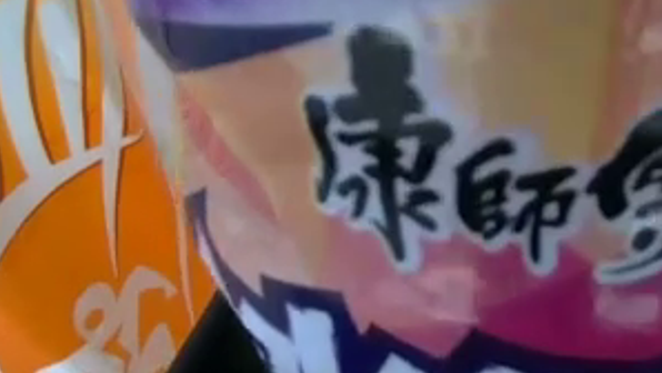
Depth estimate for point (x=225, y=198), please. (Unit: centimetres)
5.8 centimetres
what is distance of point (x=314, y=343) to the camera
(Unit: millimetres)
62 millimetres
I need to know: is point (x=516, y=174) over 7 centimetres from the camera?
no
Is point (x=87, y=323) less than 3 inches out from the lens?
no
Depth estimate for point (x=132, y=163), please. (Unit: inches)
4.8 inches
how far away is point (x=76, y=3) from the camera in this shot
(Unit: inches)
4.0 inches
